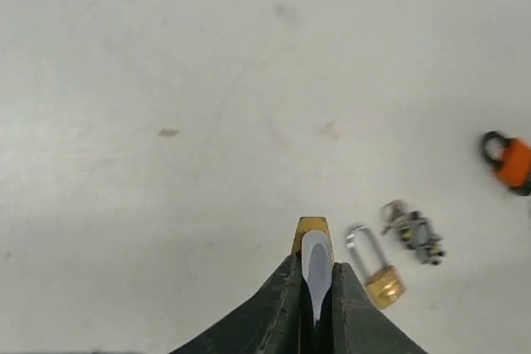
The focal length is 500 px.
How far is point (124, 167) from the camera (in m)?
0.33
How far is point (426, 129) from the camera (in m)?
0.45
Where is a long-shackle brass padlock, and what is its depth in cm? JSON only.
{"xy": [381, 281], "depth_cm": 42.1}
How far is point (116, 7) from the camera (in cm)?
32.6
